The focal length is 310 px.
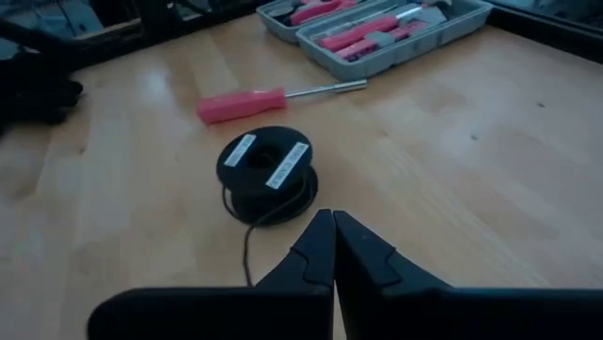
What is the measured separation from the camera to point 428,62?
327 millimetres

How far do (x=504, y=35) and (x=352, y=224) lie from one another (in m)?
0.372

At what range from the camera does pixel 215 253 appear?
202 mm

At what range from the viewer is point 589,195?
7.41 inches

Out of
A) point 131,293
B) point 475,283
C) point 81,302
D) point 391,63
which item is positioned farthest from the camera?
point 391,63

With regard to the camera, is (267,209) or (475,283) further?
(267,209)

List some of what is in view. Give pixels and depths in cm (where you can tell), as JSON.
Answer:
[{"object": "cord", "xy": [266, 169]}, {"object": "pink screwdriver", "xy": [277, 96], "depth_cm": 30.2}, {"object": "grey tool tray", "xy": [395, 27], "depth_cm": 37.0}]

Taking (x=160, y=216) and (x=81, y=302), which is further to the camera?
(x=160, y=216)

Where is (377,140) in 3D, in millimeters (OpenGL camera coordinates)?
(63, 25, -254)

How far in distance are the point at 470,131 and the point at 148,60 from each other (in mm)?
443

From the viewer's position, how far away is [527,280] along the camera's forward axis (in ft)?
0.522

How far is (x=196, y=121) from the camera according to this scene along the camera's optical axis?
0.320 meters

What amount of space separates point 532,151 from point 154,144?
1.063 ft

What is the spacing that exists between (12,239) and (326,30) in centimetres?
37.1

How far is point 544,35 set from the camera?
1.034 feet

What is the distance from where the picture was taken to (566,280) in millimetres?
156

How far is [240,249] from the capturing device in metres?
0.202

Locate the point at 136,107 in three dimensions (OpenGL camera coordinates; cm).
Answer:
(-19.6, 7.4, -36.2)
